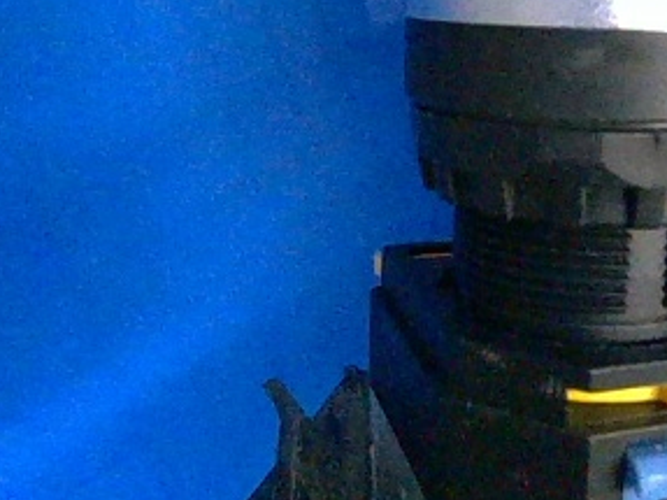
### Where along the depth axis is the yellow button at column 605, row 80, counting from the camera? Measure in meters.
0.062 meters

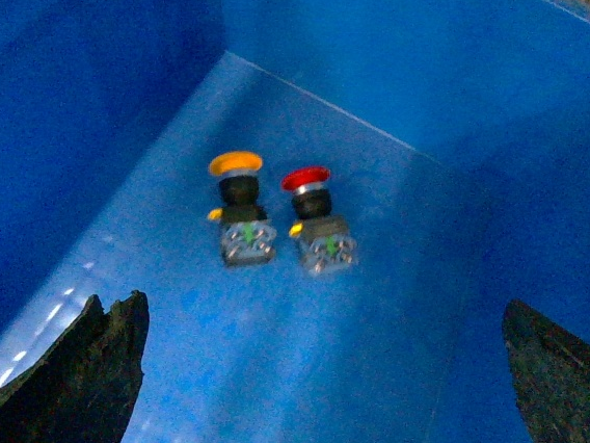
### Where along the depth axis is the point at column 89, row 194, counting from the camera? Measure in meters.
0.298 meters

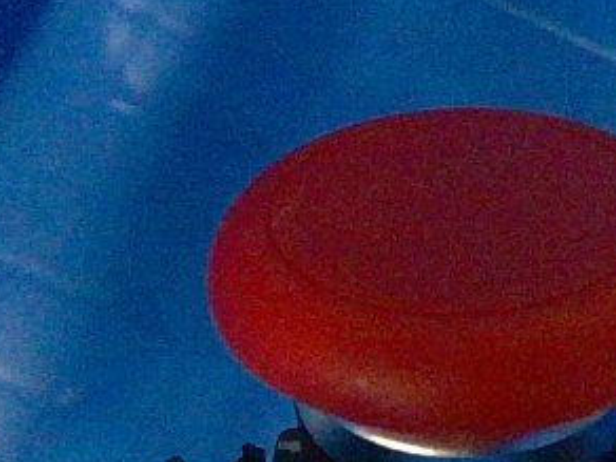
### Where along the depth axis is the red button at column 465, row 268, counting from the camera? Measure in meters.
0.064 meters

